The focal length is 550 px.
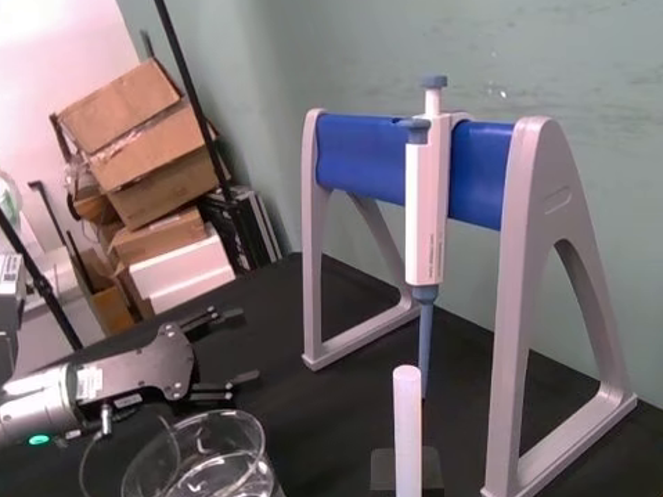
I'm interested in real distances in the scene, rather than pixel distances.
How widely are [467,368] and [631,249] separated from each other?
33.6 centimetres

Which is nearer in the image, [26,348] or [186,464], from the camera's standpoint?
[186,464]

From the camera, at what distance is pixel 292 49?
4.218 feet

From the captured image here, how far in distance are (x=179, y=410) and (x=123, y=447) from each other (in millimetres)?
165

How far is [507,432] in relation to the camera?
36.4 cm

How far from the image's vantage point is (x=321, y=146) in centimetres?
54.4

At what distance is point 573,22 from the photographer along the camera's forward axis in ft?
2.16

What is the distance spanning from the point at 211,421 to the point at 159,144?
1545mm

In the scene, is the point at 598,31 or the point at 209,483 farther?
the point at 598,31

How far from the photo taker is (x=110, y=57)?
8.100 feet

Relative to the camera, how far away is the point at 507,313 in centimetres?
34.6

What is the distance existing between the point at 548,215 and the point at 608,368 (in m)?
0.18

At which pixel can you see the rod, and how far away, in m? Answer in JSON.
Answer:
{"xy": [406, 453], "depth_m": 0.144}

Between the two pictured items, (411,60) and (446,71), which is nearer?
(446,71)

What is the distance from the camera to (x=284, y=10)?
1243mm

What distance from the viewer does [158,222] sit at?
1.89 metres

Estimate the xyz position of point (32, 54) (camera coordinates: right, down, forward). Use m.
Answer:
(-1.216, -0.790, 2.334)

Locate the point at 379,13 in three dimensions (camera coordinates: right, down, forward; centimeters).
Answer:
(8.6, -41.4, 96.6)
